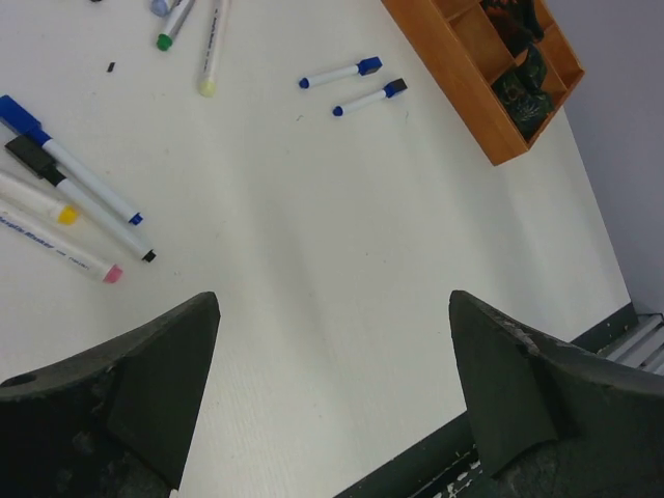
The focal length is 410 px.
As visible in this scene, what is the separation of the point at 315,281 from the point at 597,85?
628mm

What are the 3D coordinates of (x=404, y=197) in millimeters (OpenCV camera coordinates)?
(66, -51, 410)

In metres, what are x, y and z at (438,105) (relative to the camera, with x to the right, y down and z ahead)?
(0.118, -0.169, 0.476)

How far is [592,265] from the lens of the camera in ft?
1.92

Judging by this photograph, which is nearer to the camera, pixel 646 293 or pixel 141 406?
pixel 141 406

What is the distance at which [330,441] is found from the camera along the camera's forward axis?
31.0cm

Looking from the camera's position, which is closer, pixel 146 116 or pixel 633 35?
pixel 146 116

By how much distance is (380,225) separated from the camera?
1.263ft

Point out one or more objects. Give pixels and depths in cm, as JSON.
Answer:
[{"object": "blue pen", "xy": [83, 176], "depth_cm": 25.3}]

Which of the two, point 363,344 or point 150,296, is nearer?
point 150,296

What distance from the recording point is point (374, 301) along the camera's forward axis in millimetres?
361

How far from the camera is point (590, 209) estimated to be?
0.62m

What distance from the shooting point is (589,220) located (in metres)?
0.61

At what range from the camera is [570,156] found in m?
0.62

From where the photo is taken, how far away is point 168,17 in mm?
315

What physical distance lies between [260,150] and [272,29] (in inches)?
4.96

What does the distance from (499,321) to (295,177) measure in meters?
0.26

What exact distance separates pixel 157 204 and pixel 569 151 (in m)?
0.61
